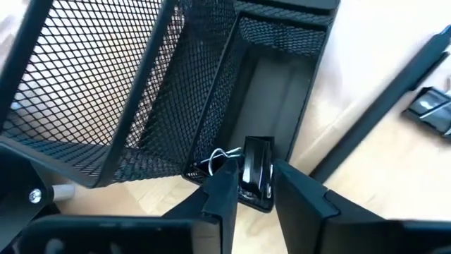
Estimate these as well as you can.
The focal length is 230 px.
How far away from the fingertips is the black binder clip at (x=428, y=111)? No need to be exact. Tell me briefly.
Looks like 0.11 m.

